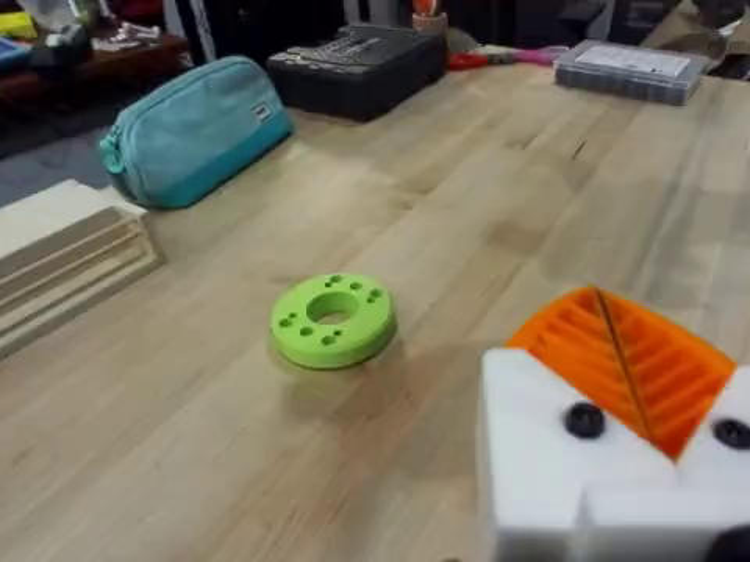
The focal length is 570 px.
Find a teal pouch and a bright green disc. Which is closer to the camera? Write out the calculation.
Teal pouch: at (186, 138), depth ≈ 57.1 cm
Bright green disc: at (332, 314), depth ≈ 43.6 cm
Comparison: 43.6 < 57.1
Closer: bright green disc
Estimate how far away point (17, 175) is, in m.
1.247
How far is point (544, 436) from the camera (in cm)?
13.7
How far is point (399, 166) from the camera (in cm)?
64.0
